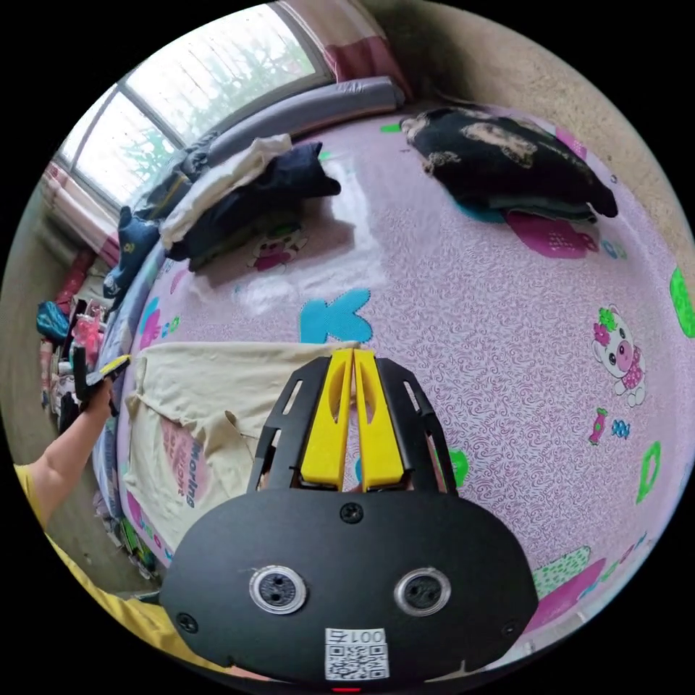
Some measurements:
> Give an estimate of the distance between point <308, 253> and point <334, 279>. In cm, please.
Approximately 7.6 cm
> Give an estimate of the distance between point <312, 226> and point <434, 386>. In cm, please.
Approximately 30.2 cm
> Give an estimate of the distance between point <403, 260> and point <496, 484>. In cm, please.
Approximately 25.4 cm
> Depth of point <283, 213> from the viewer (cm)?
Approximately 28.8 cm
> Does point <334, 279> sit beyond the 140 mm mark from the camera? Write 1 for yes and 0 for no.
1
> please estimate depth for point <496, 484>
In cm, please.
Approximately 12.9 cm
